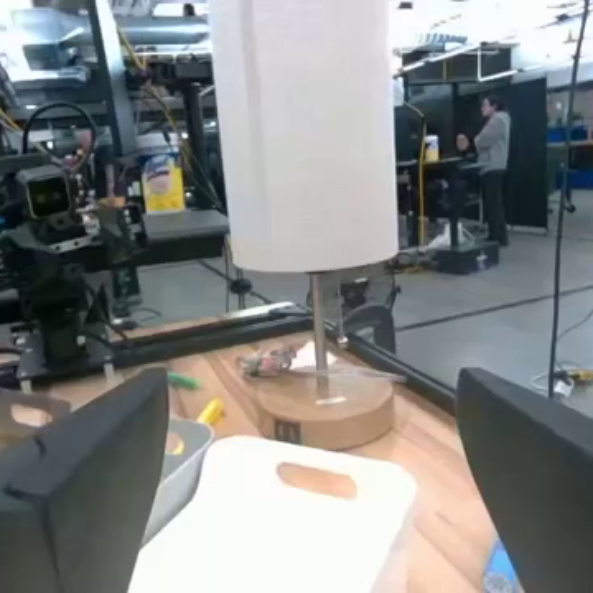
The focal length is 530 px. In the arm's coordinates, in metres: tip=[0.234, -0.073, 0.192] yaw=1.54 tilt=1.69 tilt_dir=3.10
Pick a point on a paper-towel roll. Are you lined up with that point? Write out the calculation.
Paper-towel roll: at (300, 56)
Where the gripper would land if it went straight down: below the image
Error right in the image ~ 0.026 m
Error up in the image ~ 0.316 m
Image right, in the arm's axes = (cos(yaw), sin(yaw)) = (cos(1.54), sin(1.54)) = (0.031, 1.000)
Image up, in the arm's axes = (-sin(yaw), cos(yaw)) = (-1.000, 0.031)
Move = error right * image right + error up * image up = 0.026 * (0.031, 1.000) + 0.316 * (-1.000, 0.031) = (-0.315, 0.036) m
Goal = tip + move = (0.234, -0.073) + (-0.315, 0.036) = (-0.081, -0.037) m
Length of the move = sqrt((-0.315)**2 + 0.036**2) = 0.317 m
Lined up (within 0.02 m)? 0.317 >= 0.02, so no
